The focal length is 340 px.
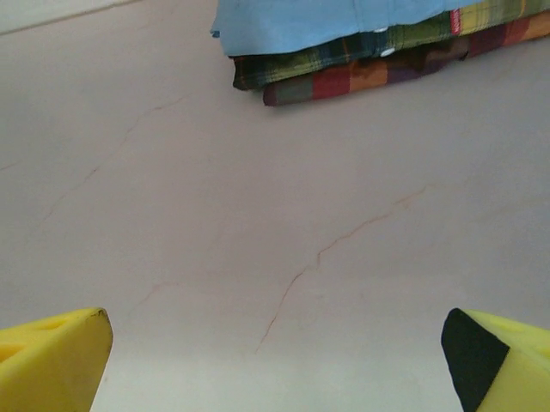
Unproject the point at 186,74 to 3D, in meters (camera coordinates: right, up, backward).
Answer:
(-0.103, 0.157, -0.399)

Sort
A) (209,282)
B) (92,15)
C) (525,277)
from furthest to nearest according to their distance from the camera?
(92,15) > (209,282) > (525,277)

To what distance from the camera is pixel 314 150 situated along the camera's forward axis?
0.307 meters

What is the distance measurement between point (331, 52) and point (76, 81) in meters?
0.350

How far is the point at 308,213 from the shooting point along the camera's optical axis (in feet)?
0.919

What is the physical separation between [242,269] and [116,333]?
0.115 meters

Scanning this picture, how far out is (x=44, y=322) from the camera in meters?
0.083

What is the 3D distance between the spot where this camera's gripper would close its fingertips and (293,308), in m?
0.160

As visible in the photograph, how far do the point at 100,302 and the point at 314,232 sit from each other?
0.631 ft

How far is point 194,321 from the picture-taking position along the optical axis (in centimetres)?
26.1

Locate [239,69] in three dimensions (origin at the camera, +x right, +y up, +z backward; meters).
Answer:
(-0.033, 0.133, -0.327)

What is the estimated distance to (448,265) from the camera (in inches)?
9.31

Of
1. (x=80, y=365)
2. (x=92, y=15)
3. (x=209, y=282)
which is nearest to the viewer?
(x=80, y=365)

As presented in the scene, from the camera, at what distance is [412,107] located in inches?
11.92

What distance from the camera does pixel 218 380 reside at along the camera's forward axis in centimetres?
23.7

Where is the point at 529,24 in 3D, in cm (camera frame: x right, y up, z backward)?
(21.9, 15.6, -28.7)

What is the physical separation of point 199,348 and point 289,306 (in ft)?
0.242

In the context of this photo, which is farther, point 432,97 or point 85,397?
point 432,97

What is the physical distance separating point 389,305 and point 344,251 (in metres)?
0.050

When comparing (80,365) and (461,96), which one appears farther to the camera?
(461,96)

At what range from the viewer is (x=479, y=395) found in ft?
0.262

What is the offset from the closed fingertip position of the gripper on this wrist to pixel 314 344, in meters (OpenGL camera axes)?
(0.027, -0.063, -0.140)

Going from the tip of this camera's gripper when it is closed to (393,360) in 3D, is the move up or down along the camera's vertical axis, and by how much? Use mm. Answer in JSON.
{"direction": "down", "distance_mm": 67}

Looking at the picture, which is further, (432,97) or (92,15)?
(92,15)

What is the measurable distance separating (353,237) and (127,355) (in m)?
0.199

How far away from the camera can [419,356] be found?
21.6 cm

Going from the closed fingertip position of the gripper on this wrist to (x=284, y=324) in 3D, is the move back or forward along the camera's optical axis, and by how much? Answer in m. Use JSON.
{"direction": "forward", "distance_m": 0.150}
